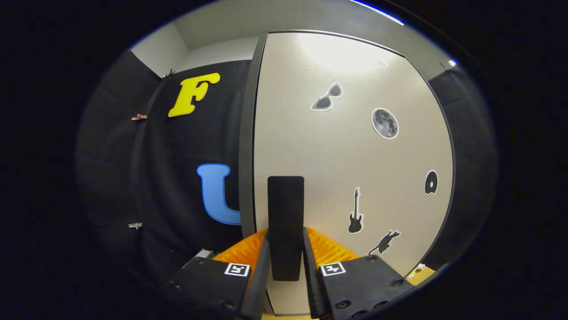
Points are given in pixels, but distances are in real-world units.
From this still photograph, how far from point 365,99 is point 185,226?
84.3 cm

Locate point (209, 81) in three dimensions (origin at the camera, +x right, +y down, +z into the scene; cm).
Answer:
(-44.6, -54.8, 61.9)

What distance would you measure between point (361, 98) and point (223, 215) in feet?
2.15

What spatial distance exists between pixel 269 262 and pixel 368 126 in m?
0.19

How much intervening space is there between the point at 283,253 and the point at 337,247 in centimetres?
4.8

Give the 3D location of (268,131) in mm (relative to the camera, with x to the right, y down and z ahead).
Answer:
(-18, -41, 154)

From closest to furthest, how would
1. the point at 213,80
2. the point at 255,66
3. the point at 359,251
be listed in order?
1. the point at 359,251
2. the point at 255,66
3. the point at 213,80

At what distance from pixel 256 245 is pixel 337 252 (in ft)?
0.22

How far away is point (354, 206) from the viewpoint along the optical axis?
0.459 ft

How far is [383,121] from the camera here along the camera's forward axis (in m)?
0.14

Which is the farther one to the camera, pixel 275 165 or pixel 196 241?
pixel 196 241

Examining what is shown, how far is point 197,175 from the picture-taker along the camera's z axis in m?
0.56

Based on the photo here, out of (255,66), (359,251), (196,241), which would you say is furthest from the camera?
(196,241)

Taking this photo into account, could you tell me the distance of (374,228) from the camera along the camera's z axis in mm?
135

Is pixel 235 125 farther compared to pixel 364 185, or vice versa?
pixel 235 125

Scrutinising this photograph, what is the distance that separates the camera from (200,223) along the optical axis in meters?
0.53

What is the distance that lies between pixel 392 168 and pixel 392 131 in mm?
55

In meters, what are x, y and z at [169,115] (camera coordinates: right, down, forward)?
(-0.665, -0.315, 0.574)

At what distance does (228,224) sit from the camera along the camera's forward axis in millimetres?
550

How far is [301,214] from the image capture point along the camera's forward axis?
10.9 centimetres

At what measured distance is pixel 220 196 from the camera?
1.837 feet

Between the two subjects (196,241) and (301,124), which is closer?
(301,124)

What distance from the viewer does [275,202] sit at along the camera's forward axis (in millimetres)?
109
